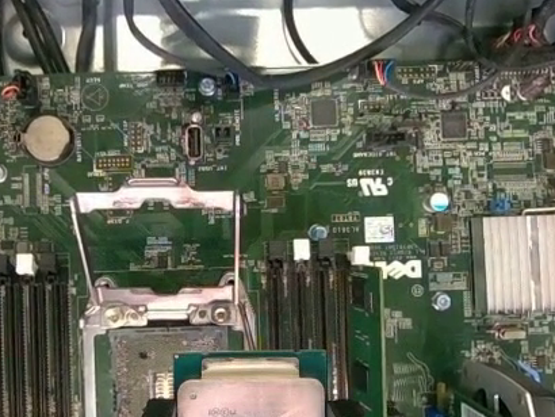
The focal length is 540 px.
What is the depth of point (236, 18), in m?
0.26
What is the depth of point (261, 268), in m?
0.24
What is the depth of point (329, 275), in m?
0.23
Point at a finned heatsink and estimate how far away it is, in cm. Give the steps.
Location: (528, 256)
Edge pixels: (527, 216), (532, 312)
Size in pixels = √((532 - 527)² + (312 - 216)²) = 96 px
True size ≈ 4.1 cm
Depth = focal length × true size / size in pixels = 540 × 4.1 / 96 = 23.1 cm
